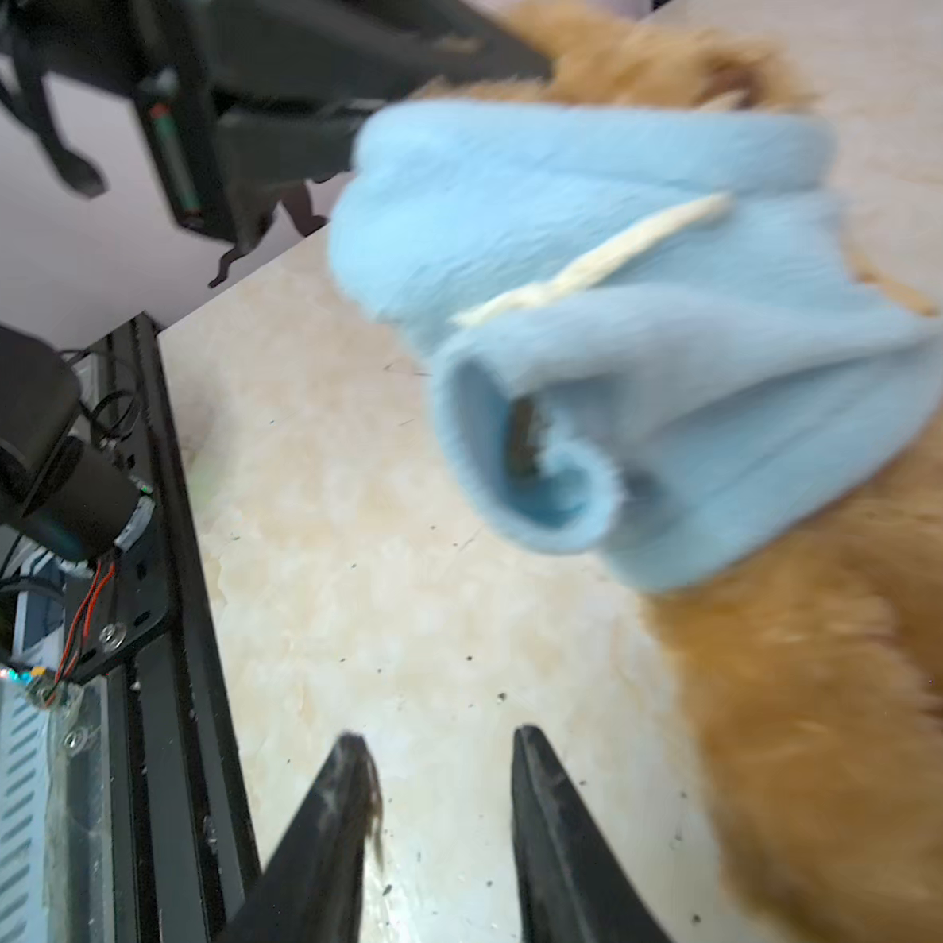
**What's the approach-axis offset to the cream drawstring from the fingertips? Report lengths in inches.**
1.5 inches

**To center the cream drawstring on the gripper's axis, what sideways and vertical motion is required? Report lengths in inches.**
Right by 1.6 inches / up by 3.1 inches

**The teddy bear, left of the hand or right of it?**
Right

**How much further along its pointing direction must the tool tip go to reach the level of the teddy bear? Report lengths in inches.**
1.1 inches

